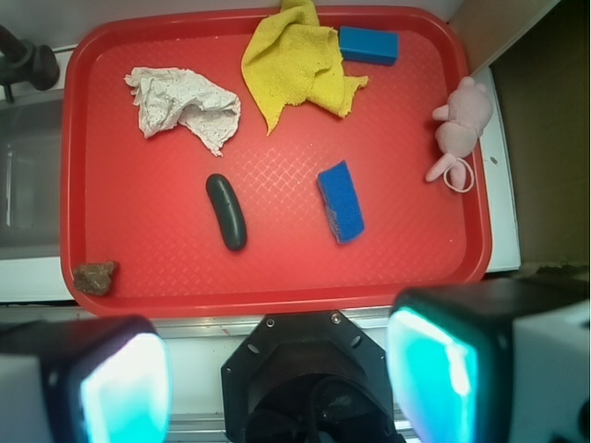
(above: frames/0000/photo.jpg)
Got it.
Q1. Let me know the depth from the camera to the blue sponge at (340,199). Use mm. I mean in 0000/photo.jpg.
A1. 283 millimetres.

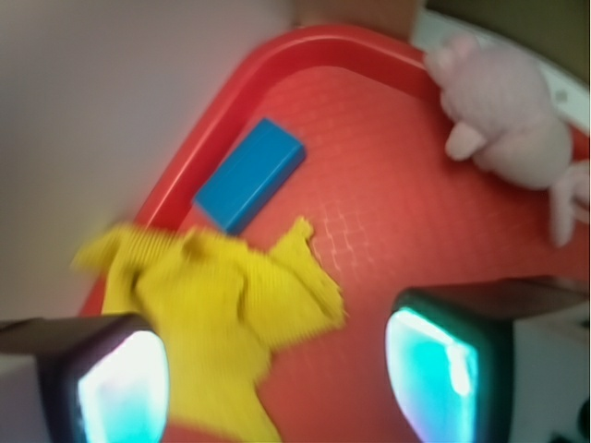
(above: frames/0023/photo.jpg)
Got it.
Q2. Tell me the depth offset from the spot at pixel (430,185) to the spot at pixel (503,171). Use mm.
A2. -27 millimetres.

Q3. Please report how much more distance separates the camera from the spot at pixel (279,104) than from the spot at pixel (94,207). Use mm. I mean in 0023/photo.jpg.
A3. 26 millimetres.

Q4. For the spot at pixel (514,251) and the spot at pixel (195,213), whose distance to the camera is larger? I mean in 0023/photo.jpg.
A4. The spot at pixel (195,213).

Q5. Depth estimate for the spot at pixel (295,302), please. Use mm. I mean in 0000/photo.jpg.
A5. 281 millimetres.

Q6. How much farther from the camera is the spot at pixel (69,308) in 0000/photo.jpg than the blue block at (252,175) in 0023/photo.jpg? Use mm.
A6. 132 millimetres.

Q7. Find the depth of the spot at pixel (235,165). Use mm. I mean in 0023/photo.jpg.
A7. 169 millimetres.

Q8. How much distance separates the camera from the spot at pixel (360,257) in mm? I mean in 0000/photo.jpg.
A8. 299 millimetres.

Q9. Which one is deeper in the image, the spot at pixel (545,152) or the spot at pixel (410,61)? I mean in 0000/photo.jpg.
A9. The spot at pixel (410,61).

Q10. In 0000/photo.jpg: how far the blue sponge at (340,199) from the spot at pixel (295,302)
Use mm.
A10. 104 millimetres.

